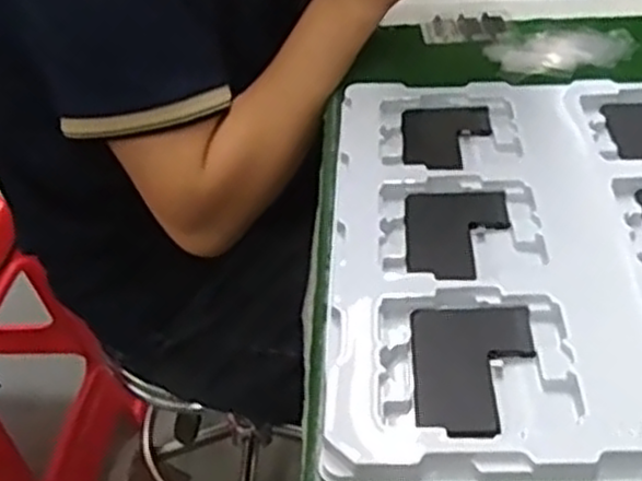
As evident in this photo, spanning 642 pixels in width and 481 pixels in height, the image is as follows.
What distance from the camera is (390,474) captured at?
13.36 inches

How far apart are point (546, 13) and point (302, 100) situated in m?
0.255

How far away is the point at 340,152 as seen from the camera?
0.529m

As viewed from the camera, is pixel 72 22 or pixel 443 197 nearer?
pixel 443 197

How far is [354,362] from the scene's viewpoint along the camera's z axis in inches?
15.11

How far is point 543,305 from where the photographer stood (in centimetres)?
40.8

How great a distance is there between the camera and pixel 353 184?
0.498 metres

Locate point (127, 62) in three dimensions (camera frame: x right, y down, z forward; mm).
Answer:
(-142, -131, 591)

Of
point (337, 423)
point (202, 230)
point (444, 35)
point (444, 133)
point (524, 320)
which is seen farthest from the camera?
point (444, 35)

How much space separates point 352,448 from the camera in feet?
1.126

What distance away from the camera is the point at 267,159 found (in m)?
0.595

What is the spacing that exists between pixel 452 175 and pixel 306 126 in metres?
0.150

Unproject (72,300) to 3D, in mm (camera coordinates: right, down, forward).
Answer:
(-238, 57, 772)

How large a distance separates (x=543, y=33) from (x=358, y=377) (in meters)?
0.408

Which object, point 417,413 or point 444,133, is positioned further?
point 444,133

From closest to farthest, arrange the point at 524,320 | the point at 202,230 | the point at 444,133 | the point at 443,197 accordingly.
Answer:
the point at 524,320, the point at 443,197, the point at 444,133, the point at 202,230

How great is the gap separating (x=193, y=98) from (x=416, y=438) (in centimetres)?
32.9

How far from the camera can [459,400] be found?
0.366 m

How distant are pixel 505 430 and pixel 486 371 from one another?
0.126 ft

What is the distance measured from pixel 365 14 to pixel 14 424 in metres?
0.955

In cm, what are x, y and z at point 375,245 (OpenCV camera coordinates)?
(3.2, 0.3, 45.1)

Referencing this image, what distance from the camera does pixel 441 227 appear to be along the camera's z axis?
46.9 cm

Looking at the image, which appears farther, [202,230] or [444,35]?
[444,35]
